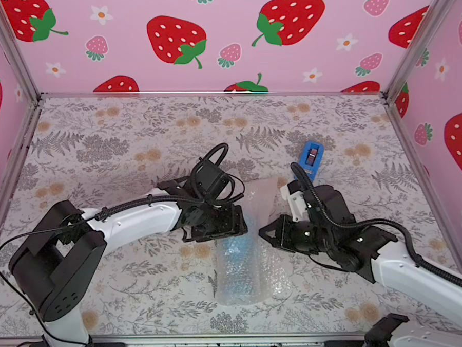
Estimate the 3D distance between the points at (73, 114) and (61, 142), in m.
0.110
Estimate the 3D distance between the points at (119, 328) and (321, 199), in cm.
50.8
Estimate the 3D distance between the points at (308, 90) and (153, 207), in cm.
85.7
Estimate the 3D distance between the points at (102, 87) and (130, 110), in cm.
13.9
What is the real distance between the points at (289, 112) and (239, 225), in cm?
53.5
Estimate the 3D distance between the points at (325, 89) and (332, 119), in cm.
13.7
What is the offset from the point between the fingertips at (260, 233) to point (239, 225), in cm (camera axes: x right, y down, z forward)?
-5.3, -3.1, -5.5
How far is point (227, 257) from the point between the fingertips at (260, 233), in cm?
9.0
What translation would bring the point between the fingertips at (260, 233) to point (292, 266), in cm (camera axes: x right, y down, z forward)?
8.4, 8.8, 4.3
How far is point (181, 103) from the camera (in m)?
1.220
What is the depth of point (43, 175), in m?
1.051
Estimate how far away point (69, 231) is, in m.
0.519
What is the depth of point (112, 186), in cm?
102.3
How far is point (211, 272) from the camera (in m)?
0.876
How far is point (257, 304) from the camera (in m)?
0.823
